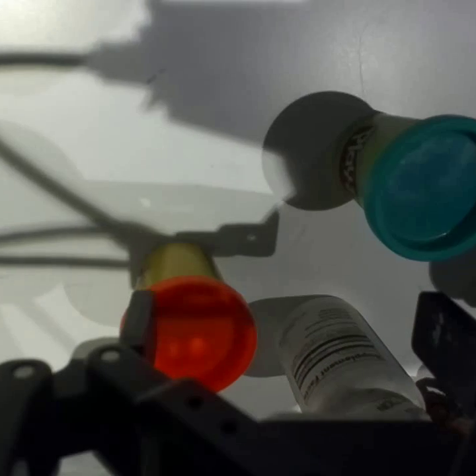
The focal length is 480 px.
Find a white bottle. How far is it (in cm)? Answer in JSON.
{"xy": [350, 381], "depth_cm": 18.6}
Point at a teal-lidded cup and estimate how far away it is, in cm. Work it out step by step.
Pixel: (424, 169)
Opposite edges: (421, 260), (426, 119)
Apparent span = √((426 - 421)² + (260 - 119)²) = 141 px
Real span ≈ 4.9 cm
Depth = focal length · real span / apparent span = 480 · 4.9 / 141 = 16.7 cm
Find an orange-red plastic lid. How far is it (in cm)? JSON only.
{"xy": [201, 311], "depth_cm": 17.4}
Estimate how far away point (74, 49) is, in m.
0.184
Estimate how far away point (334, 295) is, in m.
0.242
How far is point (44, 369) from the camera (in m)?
0.108
